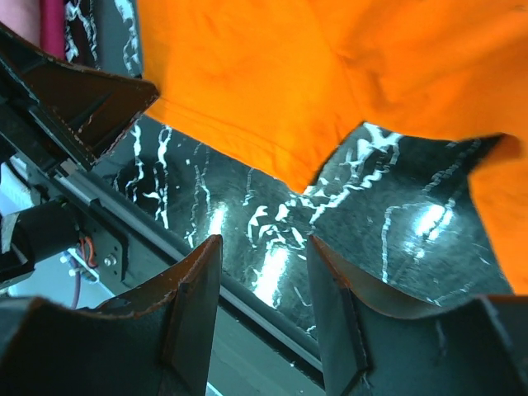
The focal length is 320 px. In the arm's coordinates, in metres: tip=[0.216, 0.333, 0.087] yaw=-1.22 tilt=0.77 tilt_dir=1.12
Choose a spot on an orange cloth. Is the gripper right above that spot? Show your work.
Orange cloth: pixel (272, 74)
Going straight down, the gripper lands at: (329, 198)
Error right in the image ~ -0.036 m
Error up in the image ~ 0.075 m
Image right, in the arm's axes = (cos(yaw), sin(yaw)) = (cos(-1.22), sin(-1.22)) = (0.344, -0.939)
Image up, in the arm's axes = (-sin(yaw), cos(yaw)) = (0.939, 0.344)
Move = error right * image right + error up * image up = -0.036 * (0.344, -0.939) + 0.075 * (0.939, 0.344) = (0.058, 0.060) m
Target = tip + move = (0.216, 0.333) + (0.058, 0.060) = (0.274, 0.393) m
Distance to move = sqrt(0.058**2 + 0.060**2) = 0.083 m
Lined up (within 0.02 m)? 0.083 >= 0.02, so no
